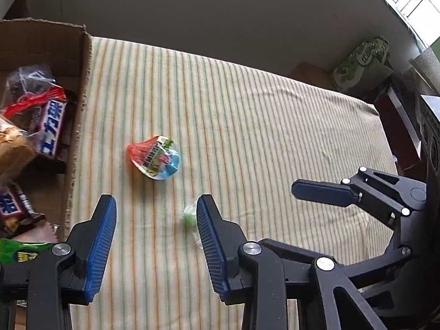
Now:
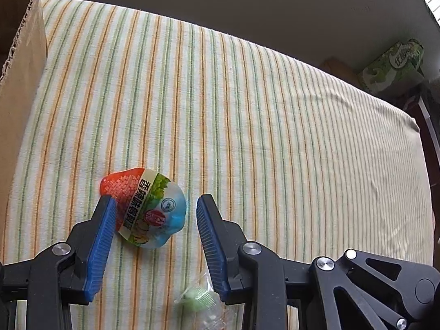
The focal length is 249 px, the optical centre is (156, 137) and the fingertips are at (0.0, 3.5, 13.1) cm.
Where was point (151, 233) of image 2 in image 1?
[161, 168]
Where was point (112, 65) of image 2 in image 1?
[127, 80]
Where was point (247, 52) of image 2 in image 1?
[214, 67]
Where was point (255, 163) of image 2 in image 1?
[222, 137]
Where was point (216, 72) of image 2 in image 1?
[193, 81]
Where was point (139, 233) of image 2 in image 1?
[153, 168]
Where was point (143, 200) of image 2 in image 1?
[157, 151]
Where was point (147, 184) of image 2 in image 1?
[157, 141]
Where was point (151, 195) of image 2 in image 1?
[161, 148]
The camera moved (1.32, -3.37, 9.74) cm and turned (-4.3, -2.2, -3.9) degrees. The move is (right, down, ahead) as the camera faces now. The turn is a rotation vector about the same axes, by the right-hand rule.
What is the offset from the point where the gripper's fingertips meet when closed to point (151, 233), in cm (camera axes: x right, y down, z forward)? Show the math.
Same point in image 1: (161, 168)
Lens distortion: small
Without the rotation = (161, 168) rotated by (4.3, 2.2, 3.9) degrees = (169, 150)
Shift in y = 150 - 233 = -83 px
Pixels from centre = 150 - 137 = 13 px
Depth = (focal length * move down - pixels from centre * move ahead) / shift = (249 * (-3.37) - 13 * 9.74) / (-83) = (-839.13 - 126.62) / (-83) = -965.75 / (-83) = 11.6 cm
Right of the camera ≈ -0.2 cm
Down from the camera ≈ 4.7 cm
Offset = (right, down, depth) - fingertips = (-0.2, 4.7, 11.6) - (0.0, 3.5, 13.1) = (-0.2, 1.2, -1.5) cm
Would closing now pinch that exact spot? yes
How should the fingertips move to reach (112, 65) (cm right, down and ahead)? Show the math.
Same point in image 1: (127, 80)
Lens distortion: small
Without the rotation = (127, 80) rotated by (4.3, 2.2, 3.9) degrees = (141, 59)
Shift in x = 141 - 112 = 29 px
Pixels from centre = 141 - 156 = -15 px
Depth = (focal length * move right - pixels from centre * move ahead) / shift = (249 * 1.32 - (-15) * 9.74) / 29 = (328.68 - (-146.1)) / 29 = 474.78 / 29 = 16.4 cm
Right of the camera ≈ -3.1 cm
Down from the camera ≈ -4.9 cm
Offset = (right, down, depth) - fingertips = (-3.1, -4.9, 16.4) - (0.0, 3.5, 13.1) = (-3.1, -8.4, 3.3) cm
Would closing now pinch that exact spot? no
